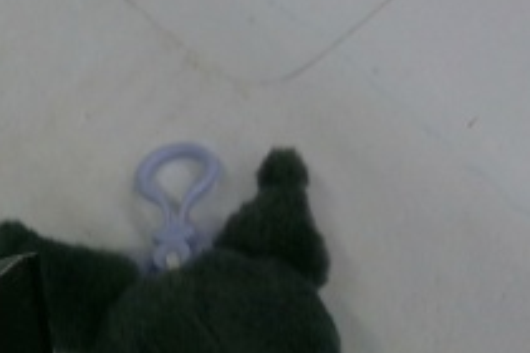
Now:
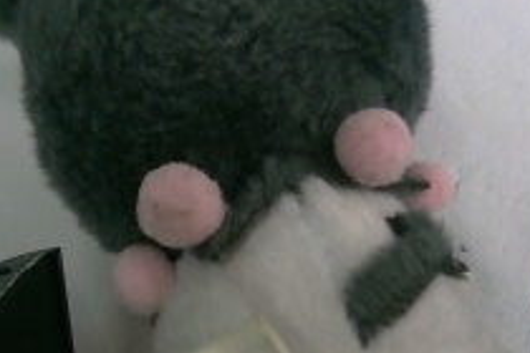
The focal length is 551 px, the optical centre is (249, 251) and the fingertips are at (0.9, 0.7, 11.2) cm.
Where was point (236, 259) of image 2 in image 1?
out of view
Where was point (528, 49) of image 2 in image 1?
[426, 298]
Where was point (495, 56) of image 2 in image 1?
[404, 303]
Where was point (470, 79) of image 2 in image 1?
[388, 321]
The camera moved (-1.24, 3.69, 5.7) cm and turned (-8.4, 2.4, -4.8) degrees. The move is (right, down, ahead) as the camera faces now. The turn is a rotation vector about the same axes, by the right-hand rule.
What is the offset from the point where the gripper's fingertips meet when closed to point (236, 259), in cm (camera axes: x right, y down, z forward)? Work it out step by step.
Same point in image 1: out of view, so can't triangulate
Estimated depth ≈ 6.1 cm
Right of the camera = (x − centre x) × depth ÷ focal length = (236 − 249) × 6.1 ÷ 551 = -0.1 cm
Down from the camera = (y − centre y) × depth ÷ focal length = (259 − 251) × 6.1 ÷ 551 = 0.1 cm
Offset = (right, down, depth) − fingertips = (-0.1, 0.1, 6.1) − (0.9, 0.7, 11.2) = (-1.0, -0.6, -5.1) cm
Is that point where the fingertips would close? no
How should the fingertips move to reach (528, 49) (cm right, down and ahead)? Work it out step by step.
Same point in image 1: (426, 298)
Lens distortion: small
With the camera's turn undone = (426, 298) rotated by (8.4, -2.4, 4.8) degrees = (399, 231)
Parallax in y = 231 − 49 = 182 px
Pixels from centre = 231 − 251 = -20 px
Depth = (focal length × move down − pixels from centre × move ahead) ÷ parallax = (551 × 3.69 − (-20) × 5.7) ÷ 182 = (2033.19 − (-114)) ÷ 182 = 2147.19 ÷ 182 = 11.8 cm
Right of the camera = (x − centre x) × depth ÷ focal length = (528 − 249) × 11.8 ÷ 551 = 6.0 cm
Down from the camera = (y − centre y) × depth ÷ focal length = (49 − 251) × 11.8 ÷ 551 = -4.3 cm
Offset = (right, down, depth) − fingertips = (6.0, -4.3, 11.8) − (0.9, 0.7, 11.2) = (5.1, -5.0, 0.6) cm
Is that point where the fingertips would close? no
